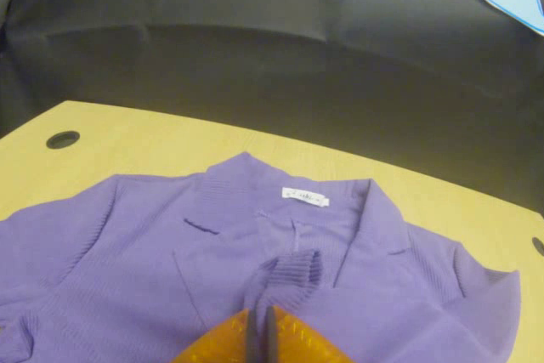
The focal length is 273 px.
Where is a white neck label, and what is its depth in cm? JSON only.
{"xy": [304, 196], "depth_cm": 28.9}
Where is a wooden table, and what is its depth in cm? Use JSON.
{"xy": [478, 221], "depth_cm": 31.6}
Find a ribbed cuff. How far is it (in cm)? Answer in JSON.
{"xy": [292, 279], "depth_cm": 17.6}
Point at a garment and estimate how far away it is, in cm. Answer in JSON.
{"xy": [121, 280], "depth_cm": 17.4}
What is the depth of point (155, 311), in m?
0.162
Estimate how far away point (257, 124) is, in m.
0.405
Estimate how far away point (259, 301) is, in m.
0.162
